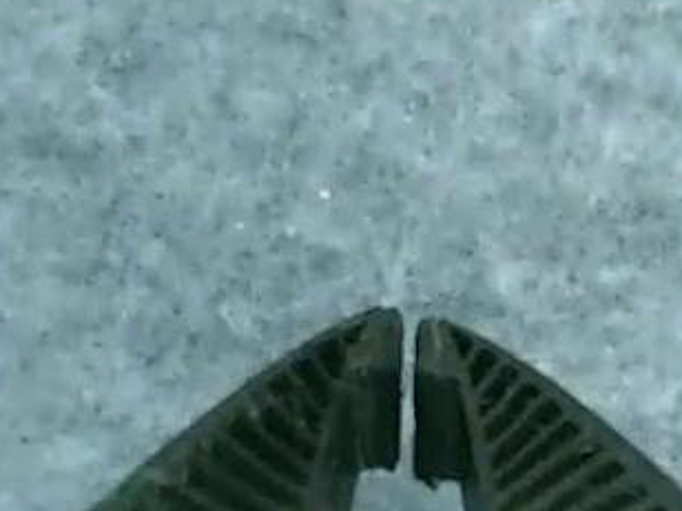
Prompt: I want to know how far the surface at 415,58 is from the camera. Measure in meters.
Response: 0.139 meters

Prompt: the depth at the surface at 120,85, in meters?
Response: 0.146 meters

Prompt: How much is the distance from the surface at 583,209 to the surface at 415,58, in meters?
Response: 0.032 meters

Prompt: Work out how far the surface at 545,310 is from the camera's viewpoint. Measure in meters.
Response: 0.135 meters

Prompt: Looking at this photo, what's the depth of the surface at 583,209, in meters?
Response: 0.135 meters

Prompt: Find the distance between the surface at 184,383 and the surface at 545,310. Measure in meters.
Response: 0.050 meters

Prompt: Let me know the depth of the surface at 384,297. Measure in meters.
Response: 0.139 meters

